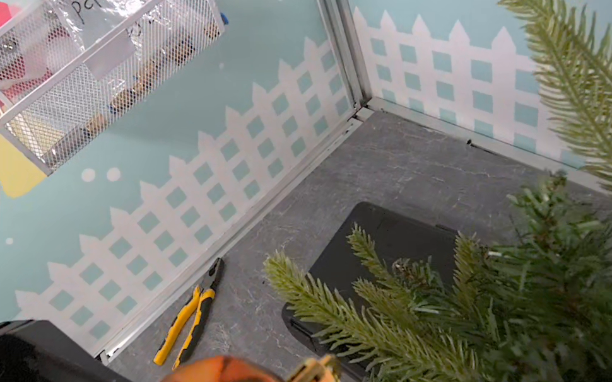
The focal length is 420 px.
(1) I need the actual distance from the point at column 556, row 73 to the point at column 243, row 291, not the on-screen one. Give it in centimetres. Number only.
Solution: 51.7
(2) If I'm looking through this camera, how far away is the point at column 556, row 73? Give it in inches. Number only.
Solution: 7.7
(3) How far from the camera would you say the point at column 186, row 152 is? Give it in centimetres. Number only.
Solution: 66.9
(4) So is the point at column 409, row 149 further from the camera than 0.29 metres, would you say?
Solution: Yes
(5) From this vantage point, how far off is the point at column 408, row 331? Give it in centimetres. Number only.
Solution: 23.3
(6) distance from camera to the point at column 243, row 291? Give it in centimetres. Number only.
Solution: 63.5
